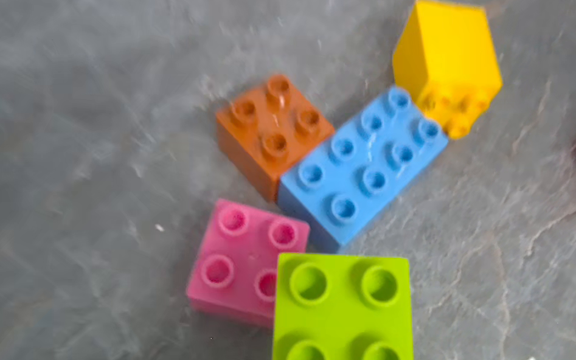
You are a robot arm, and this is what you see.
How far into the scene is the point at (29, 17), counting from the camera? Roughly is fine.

It's roughly 0.19 m from the lens.

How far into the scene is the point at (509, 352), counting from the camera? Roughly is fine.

It's roughly 0.14 m from the lens.

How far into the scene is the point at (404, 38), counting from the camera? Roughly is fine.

It's roughly 0.18 m from the lens.

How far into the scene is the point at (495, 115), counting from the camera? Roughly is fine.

It's roughly 0.19 m from the lens.

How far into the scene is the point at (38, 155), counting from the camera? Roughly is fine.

It's roughly 0.16 m from the lens.

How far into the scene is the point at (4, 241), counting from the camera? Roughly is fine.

It's roughly 0.15 m from the lens.

